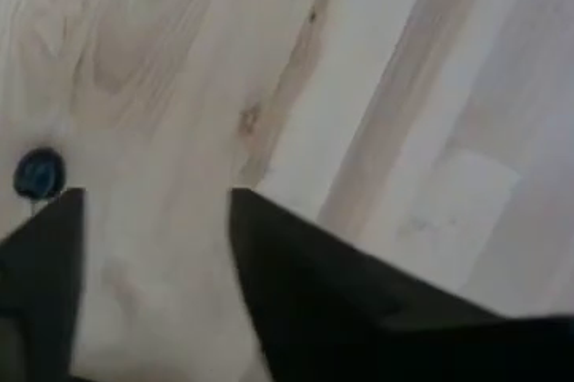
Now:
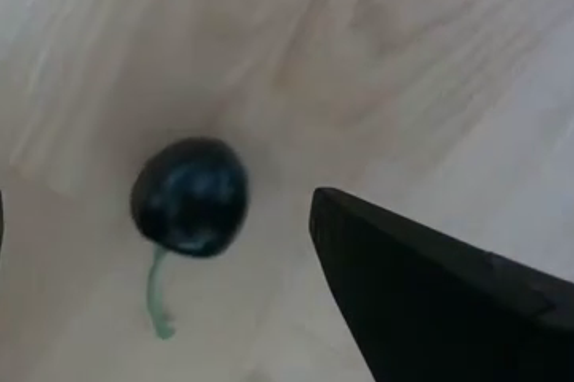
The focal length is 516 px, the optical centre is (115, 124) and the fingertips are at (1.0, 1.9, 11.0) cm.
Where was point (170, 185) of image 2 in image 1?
[28, 171]
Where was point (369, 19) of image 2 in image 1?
[102, 78]
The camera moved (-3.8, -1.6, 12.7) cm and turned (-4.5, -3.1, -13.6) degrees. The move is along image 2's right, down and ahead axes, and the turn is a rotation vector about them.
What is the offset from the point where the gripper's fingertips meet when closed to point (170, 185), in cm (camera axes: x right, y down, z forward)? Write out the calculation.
In image 1: (28, 171)
Lens distortion: small
With the camera's turn undone = (28, 171) rotated by (4.5, 3.1, 13.6) degrees = (53, 112)
Shift in x = 53 − 170 = -117 px
Pixels from centre = 53 − 115 = -62 px
Depth = (focal length × move right − pixels from centre × move ahead) / shift = (516 × (-3.8) − (-62) × 12.7) / (-117) = (-1960.8 − (-787.4)) / (-117) = -1173.4 / (-117) = 10.0 cm
Right of the camera = (x − centre x) × depth / focal length = (170 − 115) × 10.0 / 516 = 1.1 cm
Down from the camera = (y − centre y) × depth / focal length = (185 − 124) × 10.0 / 516 = 1.2 cm
Offset = (right, down, depth) − fingertips = (1.1, 1.2, 10.0) − (1.0, 1.9, 11.0) = (0.1, -0.7, -1.0) cm
Would closing now pinch that exact spot? maybe
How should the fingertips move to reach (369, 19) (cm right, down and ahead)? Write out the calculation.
In image 1: (102, 78)
Lens distortion: small
With the camera's turn undone = (102, 78) rotated by (4.5, 3.1, 13.6) degrees = (146, 39)
Shift in x = 146 − 369 = -223 px
Pixels from centre = 146 − 115 = 31 px
Depth = (focal length × move right − pixels from centre × move ahead) / shift = (516 × (-3.8) − 31 × 12.7) / (-223) = (-1960.8 − 393.7) / (-223) = -2354.5 / (-223) = 10.6 cm
Right of the camera = (x − centre x) × depth / focal length = (369 − 115) × 10.6 / 516 = 5.2 cm
Down from the camera = (y − centre y) × depth / focal length = (19 − 124) × 10.6 / 516 = -2.2 cm
Offset = (right, down, depth) − fingertips = (5.2, -2.2, 10.6) − (1.0, 1.9, 11.0) = (4.2, -4.1, -0.4) cm
Would closing now pinch that exact spot? no
